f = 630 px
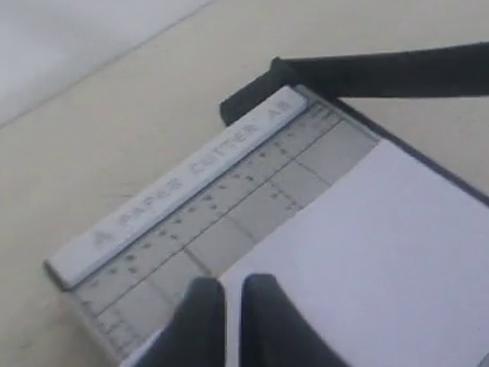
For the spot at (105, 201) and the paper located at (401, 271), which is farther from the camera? spot at (105, 201)
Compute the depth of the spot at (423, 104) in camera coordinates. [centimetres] 39.6
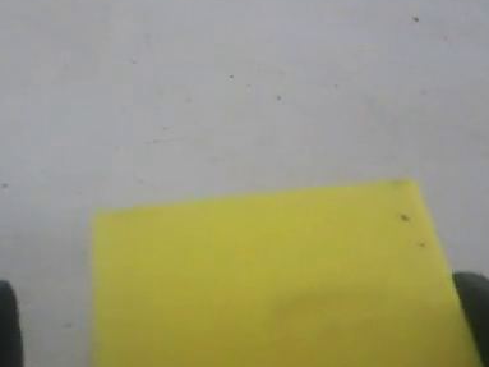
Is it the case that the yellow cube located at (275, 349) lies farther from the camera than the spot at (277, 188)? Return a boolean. False
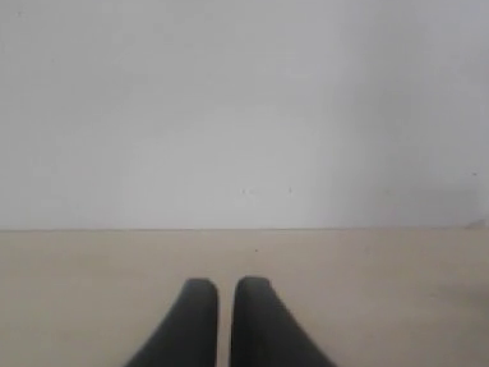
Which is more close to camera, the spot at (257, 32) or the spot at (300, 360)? spot at (300, 360)
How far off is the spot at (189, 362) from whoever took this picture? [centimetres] 8.3
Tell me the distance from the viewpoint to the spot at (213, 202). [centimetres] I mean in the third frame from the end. 32.2
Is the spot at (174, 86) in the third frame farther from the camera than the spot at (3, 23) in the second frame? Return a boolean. True
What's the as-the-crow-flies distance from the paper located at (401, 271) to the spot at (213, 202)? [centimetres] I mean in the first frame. 9.8
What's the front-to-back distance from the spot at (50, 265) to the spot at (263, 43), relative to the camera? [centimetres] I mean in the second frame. 5.1
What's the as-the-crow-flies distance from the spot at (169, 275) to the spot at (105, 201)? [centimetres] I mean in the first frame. 8.6
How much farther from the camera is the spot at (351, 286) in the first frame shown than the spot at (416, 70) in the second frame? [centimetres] 7.7
